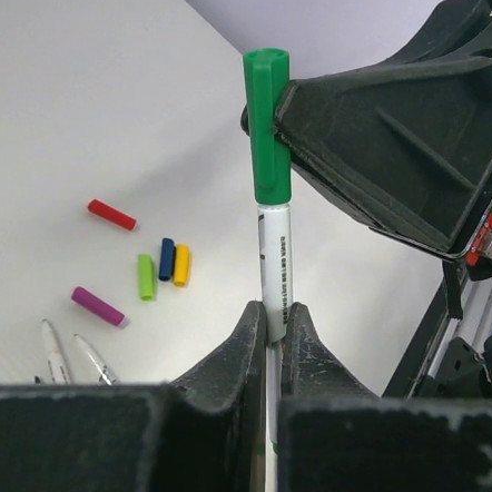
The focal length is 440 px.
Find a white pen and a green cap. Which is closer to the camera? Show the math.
White pen: at (82, 344), depth ≈ 32.4 cm
Green cap: at (265, 65), depth ≈ 11.1 cm
Compare the depths: 11.1 < 32.4
Answer: green cap
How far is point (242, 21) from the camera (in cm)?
68.0
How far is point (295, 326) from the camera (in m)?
0.119
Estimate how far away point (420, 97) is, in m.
0.138
